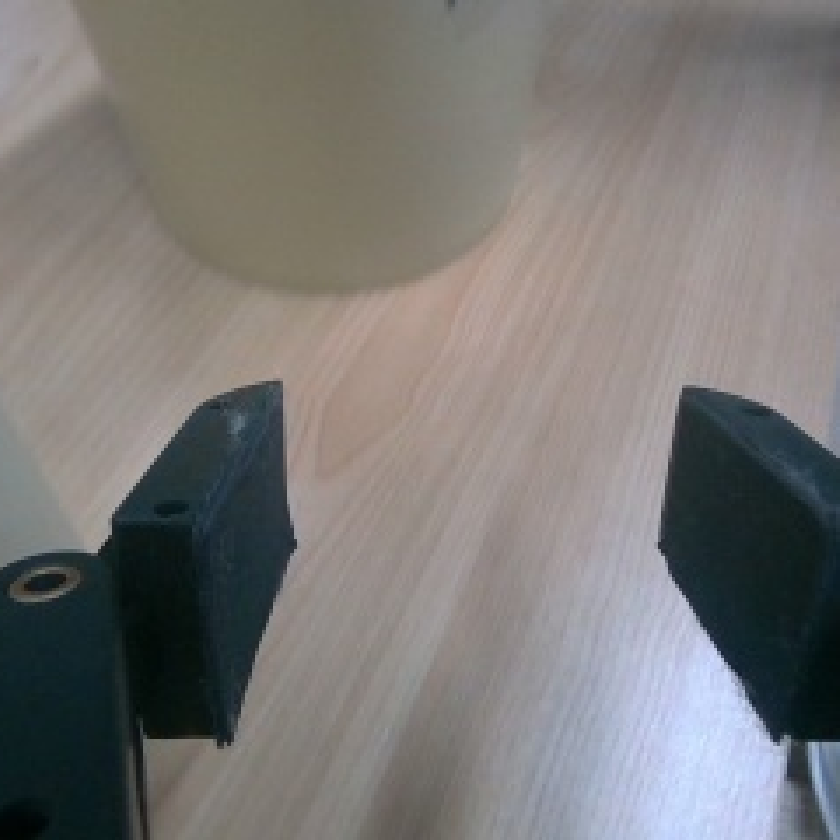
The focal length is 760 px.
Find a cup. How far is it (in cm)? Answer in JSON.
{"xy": [323, 113], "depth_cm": 20.0}
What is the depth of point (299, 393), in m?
0.225
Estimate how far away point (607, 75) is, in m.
0.332
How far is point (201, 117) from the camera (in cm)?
20.8
